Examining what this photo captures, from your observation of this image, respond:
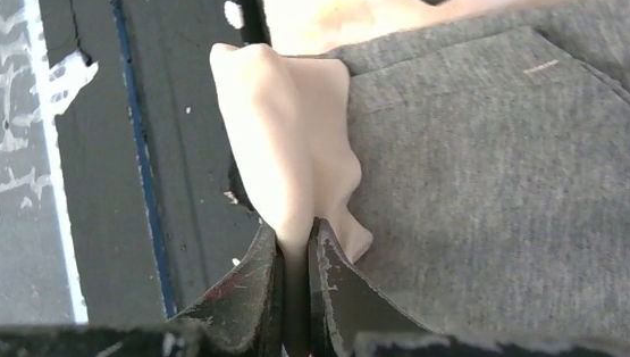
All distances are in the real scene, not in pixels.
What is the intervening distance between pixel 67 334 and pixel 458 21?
140 millimetres

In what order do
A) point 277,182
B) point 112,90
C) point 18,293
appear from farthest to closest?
point 18,293, point 112,90, point 277,182

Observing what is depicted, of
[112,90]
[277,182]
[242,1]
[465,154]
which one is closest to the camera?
[277,182]

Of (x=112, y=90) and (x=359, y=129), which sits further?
(x=112, y=90)

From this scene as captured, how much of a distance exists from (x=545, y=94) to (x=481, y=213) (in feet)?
0.124

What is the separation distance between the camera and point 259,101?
0.127 meters

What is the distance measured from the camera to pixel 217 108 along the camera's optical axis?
0.191 meters

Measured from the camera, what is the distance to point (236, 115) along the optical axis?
0.128 meters

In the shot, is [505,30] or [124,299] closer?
[505,30]

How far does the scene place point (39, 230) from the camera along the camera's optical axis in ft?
0.802

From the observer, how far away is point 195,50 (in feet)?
0.639

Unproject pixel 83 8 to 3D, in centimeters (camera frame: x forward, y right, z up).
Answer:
(22.1, -10.6, 7.8)

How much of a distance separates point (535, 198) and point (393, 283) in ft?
0.169

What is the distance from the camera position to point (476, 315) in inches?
5.83

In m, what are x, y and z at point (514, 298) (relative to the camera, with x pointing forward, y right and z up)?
(0.142, 0.058, -0.035)

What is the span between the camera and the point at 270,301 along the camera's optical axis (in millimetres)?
89

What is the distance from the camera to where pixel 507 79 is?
140 millimetres

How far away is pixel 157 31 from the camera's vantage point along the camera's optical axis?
0.667 feet

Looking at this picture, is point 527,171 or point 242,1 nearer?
point 527,171

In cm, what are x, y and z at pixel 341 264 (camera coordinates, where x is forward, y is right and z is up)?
(10.6, 0.6, -1.8)

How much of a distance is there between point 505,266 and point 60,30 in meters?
0.219

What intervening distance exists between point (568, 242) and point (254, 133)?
90 millimetres
